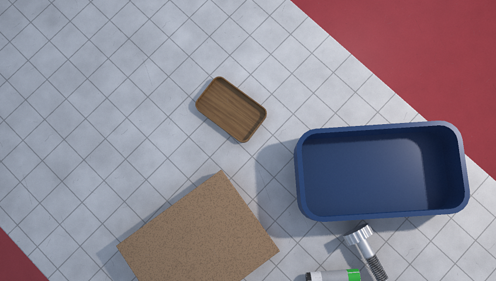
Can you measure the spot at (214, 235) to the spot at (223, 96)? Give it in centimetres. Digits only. 20
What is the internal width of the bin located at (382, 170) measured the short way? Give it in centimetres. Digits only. 11
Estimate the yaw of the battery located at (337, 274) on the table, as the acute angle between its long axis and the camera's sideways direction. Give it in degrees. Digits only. 4
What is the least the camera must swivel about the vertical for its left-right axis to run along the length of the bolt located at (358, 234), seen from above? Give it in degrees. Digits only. 63
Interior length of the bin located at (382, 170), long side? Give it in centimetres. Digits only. 20
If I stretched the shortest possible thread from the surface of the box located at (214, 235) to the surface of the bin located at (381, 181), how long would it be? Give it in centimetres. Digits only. 5
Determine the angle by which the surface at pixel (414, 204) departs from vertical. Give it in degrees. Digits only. 90
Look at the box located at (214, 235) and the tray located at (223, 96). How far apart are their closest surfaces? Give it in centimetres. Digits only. 5
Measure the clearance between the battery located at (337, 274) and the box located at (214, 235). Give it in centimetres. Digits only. 5
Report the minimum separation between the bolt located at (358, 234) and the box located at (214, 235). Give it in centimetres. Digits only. 9
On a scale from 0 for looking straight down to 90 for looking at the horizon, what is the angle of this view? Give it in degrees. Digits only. 9
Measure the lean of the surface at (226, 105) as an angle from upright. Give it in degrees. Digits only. 90
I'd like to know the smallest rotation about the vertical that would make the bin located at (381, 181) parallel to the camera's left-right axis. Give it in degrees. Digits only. 4
